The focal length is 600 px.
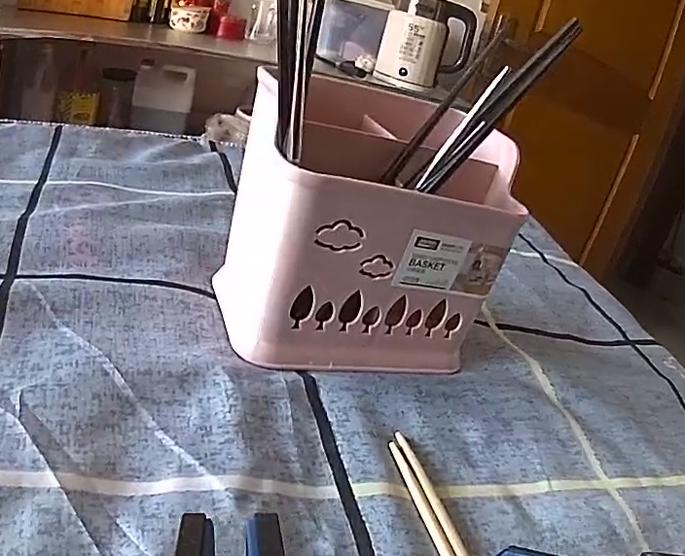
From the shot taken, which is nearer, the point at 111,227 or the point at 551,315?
the point at 111,227

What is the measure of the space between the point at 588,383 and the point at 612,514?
4.98 inches

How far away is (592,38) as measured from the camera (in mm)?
1524

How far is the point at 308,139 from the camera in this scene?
310 mm

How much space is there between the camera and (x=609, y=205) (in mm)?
1861

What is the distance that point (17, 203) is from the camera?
15.33 inches

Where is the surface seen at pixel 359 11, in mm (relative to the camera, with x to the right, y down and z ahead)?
(67, -693, 1445)

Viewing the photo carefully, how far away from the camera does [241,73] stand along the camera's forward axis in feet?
5.492

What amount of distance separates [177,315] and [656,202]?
10.883 feet

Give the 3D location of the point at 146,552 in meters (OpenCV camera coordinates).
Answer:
(-0.069, 0.098, 0.190)

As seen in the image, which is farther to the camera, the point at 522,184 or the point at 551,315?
the point at 522,184

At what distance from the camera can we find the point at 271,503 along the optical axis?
23.0 cm

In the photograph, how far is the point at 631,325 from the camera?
532 mm

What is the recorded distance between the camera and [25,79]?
132.8cm

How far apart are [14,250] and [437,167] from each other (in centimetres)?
25.5

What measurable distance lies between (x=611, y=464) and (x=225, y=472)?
240 mm

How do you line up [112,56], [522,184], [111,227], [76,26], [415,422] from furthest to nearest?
[522,184] > [112,56] > [76,26] > [111,227] > [415,422]

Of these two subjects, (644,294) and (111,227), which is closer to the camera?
(111,227)

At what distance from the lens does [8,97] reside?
1.260m

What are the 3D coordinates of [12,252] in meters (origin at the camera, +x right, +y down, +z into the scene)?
(-0.202, -0.022, 0.331)

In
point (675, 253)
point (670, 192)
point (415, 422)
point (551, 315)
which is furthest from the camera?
point (675, 253)

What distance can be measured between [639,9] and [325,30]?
0.952m

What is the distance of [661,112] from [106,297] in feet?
6.338
